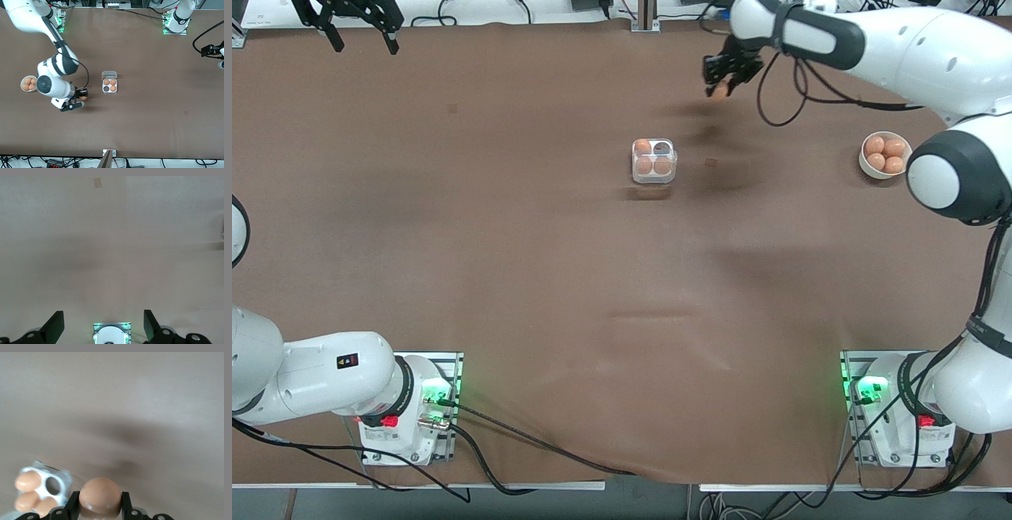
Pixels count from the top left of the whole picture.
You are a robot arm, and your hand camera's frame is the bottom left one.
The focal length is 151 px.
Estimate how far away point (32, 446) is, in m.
0.33
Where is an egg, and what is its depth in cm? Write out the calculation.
Position in the image: (99, 500)
Endpoints: (79, 502), (120, 502)
Apparent size = 120 - 79 = 41 px
Real size ≈ 3.8 cm
Distance = focal length × real size / apparent size = 151 × 3.8 / 41 = 14.0 cm
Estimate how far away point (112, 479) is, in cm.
29.9
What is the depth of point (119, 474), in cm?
29.4
